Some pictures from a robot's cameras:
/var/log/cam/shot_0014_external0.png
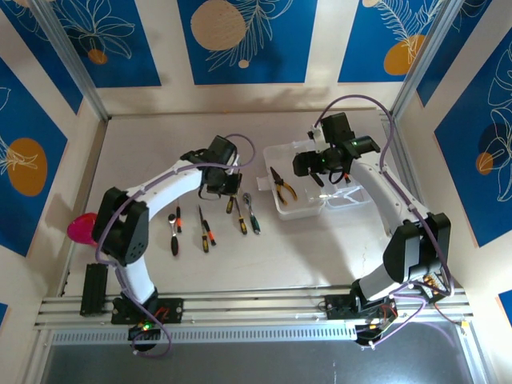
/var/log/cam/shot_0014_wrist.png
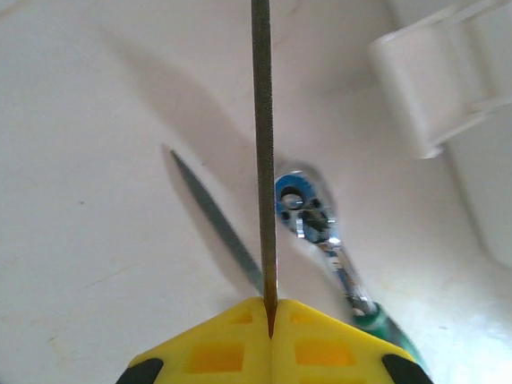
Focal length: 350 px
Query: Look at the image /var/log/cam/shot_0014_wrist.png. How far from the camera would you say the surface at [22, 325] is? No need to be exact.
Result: Approximately 0.16 metres
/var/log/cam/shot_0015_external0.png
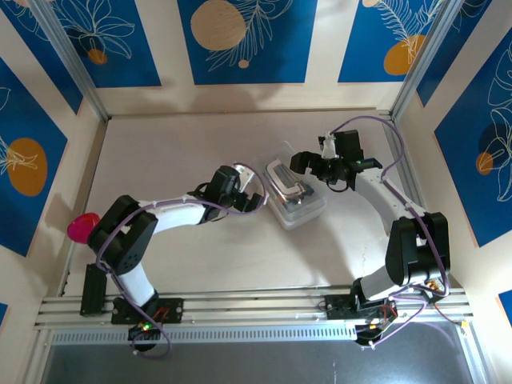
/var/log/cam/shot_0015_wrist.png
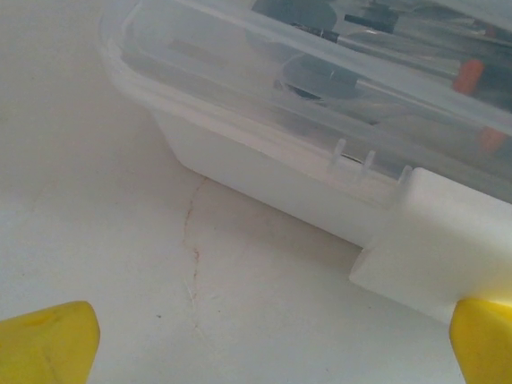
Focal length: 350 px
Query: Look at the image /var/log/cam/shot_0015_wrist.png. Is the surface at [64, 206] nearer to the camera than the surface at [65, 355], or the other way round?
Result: The surface at [65, 355]
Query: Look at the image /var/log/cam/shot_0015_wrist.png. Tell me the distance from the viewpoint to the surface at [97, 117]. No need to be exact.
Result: Approximately 0.19 metres
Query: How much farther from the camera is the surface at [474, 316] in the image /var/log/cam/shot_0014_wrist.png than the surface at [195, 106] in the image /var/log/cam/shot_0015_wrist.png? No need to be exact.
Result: 0.09 metres
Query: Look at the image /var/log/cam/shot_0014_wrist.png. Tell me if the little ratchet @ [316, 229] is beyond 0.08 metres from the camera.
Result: Yes
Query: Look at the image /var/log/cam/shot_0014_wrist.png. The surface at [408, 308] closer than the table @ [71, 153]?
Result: No
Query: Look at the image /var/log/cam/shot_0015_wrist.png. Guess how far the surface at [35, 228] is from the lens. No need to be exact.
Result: Approximately 0.17 metres
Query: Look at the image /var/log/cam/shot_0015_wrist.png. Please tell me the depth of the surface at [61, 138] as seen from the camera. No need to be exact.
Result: Approximately 0.19 metres
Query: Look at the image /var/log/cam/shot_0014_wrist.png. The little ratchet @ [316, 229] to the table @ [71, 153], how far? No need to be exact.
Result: Approximately 0.12 metres
